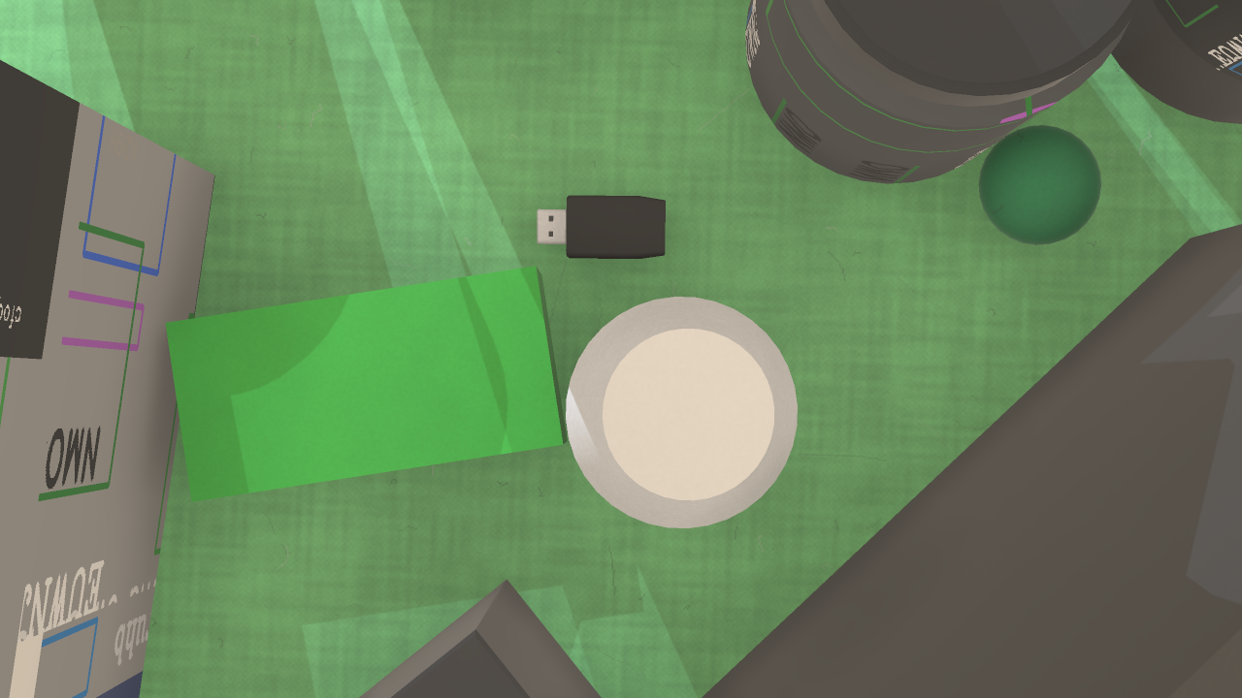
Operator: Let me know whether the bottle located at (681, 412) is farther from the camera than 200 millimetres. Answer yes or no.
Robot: yes
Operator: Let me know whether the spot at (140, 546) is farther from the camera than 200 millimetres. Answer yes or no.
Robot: yes
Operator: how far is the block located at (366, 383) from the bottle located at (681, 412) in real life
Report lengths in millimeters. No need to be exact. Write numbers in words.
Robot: one hundred seven millimetres
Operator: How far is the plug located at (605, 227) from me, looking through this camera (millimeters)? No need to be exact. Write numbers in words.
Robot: four hundred four millimetres
